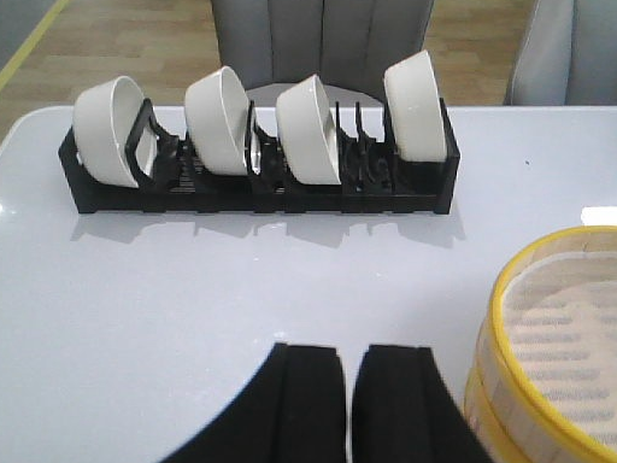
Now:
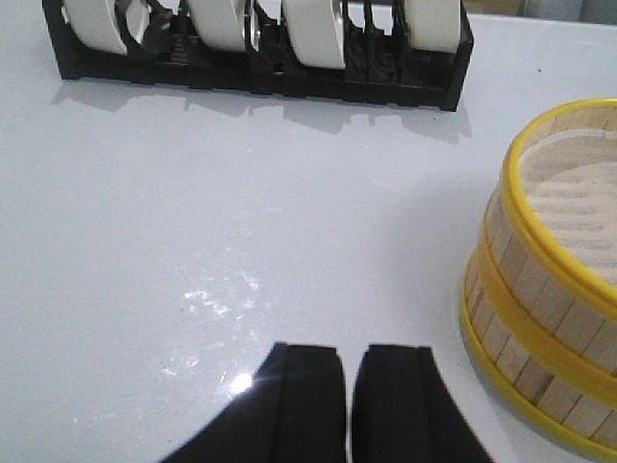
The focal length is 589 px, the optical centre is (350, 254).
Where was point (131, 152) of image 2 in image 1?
[146, 284]
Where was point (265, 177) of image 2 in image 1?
[271, 300]
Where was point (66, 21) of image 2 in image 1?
[80, 162]
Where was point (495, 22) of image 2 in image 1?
[483, 113]
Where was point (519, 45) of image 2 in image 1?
[507, 137]
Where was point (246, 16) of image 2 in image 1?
[246, 144]
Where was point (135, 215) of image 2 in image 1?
[151, 351]
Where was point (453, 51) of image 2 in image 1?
[442, 160]
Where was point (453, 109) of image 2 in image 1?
[446, 212]
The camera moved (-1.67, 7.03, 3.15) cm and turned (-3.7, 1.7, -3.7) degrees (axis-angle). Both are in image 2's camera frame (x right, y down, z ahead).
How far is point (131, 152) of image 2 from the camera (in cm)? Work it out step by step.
In image 1: (146, 284)
Lens distortion: small
Corrected for the turn = (146, 284) rotated by (3.7, -1.7, 3.7) degrees = (126, 232)
Shift in y = 232 - 152 = 80 px
Pixels from centre = 232 - 254 = -22 px
Depth = (focal length * move down - pixels from centre * move ahead) / shift = (589 * 7.03 - (-22) * 3.15) / 80 = (4140.67 - (-69.3)) / 80 = 4209.97 / 80 = 52.6 cm
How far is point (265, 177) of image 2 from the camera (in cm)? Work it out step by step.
In image 1: (271, 300)
Lens distortion: small
Corrected for the turn = (271, 300) rotated by (3.7, -1.7, 3.7) degrees = (252, 256)
Shift in y = 256 - 177 = 79 px
Pixels from centre = 256 - 254 = 2 px
Depth = (focal length * move down - pixels from centre * move ahead) / shift = (589 * 7.03 - 2 * 3.15) / 79 = (4140.67 - 6.3) / 79 = 4134.37 / 79 = 52.3 cm
